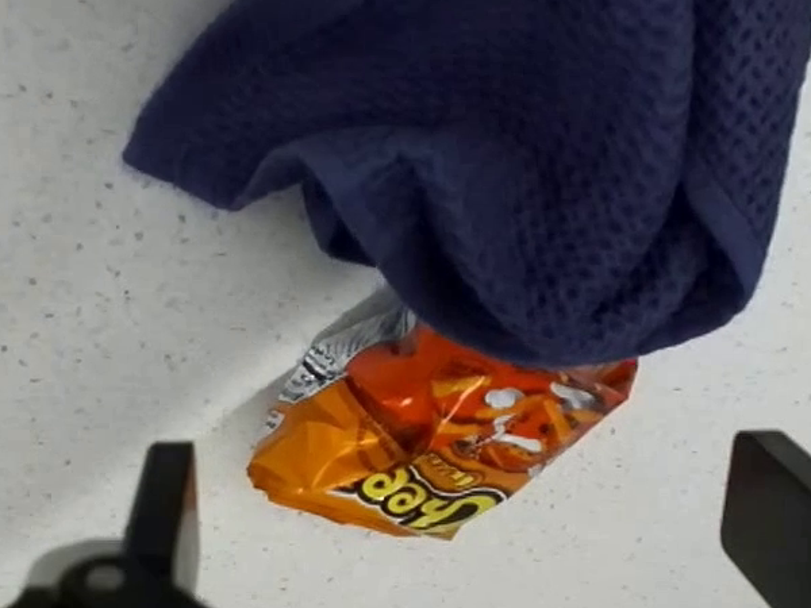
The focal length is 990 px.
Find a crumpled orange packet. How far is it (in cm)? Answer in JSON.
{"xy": [438, 435], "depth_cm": 29.6}
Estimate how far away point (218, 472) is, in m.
0.350
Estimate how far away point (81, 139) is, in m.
0.261
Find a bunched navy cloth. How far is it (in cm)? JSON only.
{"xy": [525, 120], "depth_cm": 22.4}
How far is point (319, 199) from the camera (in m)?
0.257
